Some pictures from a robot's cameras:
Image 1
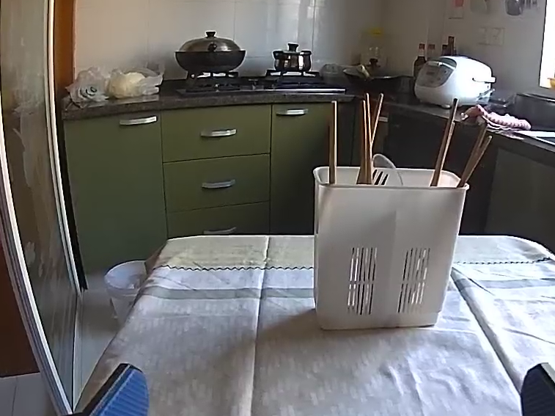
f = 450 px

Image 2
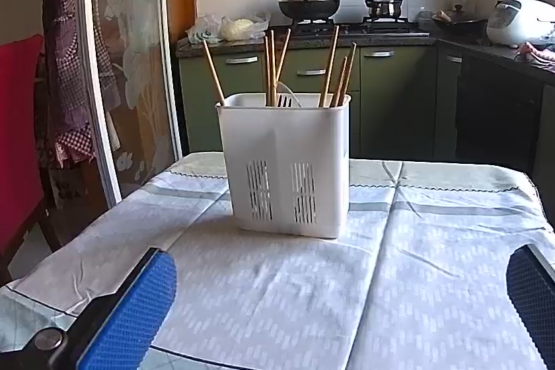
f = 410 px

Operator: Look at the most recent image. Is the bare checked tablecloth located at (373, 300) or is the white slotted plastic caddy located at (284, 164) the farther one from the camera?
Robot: The white slotted plastic caddy.
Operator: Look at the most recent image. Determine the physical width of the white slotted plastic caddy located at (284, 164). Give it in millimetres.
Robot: 141 mm.
